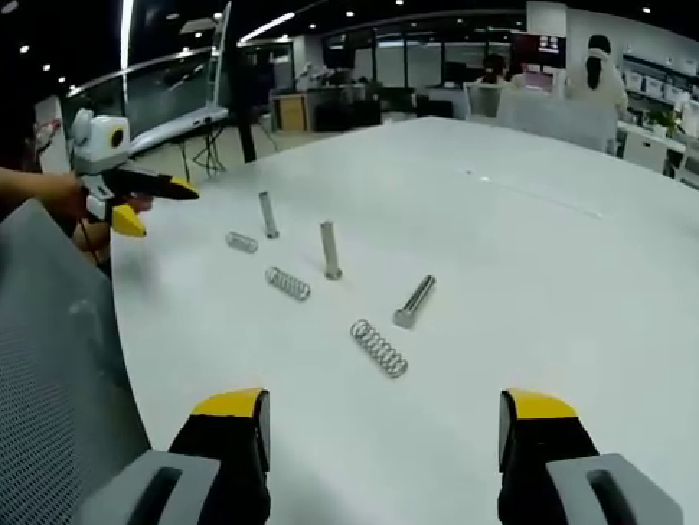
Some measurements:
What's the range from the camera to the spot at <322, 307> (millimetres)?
Its depth is about 265 mm.
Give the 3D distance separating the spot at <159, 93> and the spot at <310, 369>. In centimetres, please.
I'd say 583.6 cm.
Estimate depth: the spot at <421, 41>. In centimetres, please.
Approximately 407.8 cm.
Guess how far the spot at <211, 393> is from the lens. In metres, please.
Roughly 0.197 m.
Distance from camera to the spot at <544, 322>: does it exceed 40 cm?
no
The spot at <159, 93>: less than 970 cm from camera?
yes
